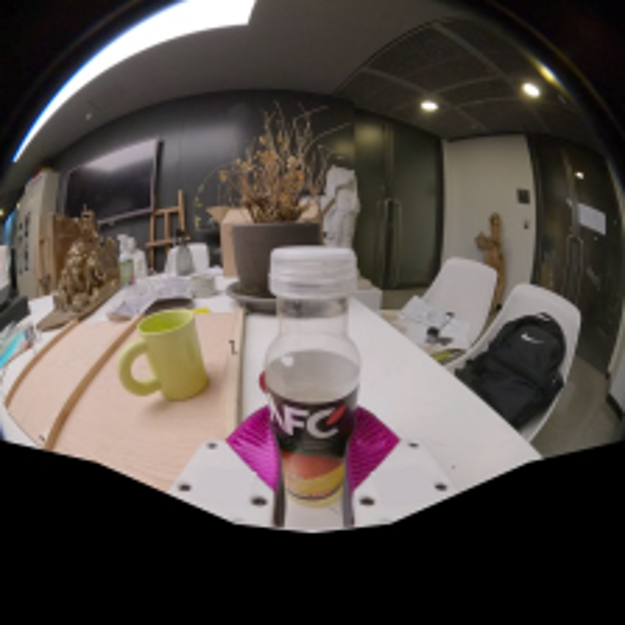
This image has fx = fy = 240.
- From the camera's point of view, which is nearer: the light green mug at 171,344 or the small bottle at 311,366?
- The small bottle, I think.
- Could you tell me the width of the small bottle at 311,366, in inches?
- Close to 1.5 in.
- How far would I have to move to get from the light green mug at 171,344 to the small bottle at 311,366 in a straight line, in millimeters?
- Around 217 mm.
